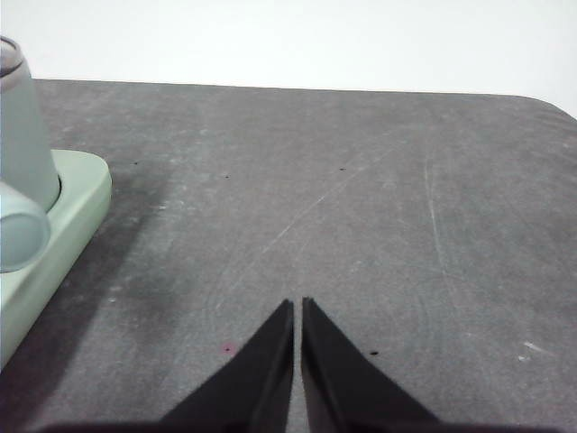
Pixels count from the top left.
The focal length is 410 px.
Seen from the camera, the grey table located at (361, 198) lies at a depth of 40.1 cm.
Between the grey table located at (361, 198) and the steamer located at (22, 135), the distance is 27.8 cm.
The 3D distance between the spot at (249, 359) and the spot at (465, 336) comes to 22.1 cm.
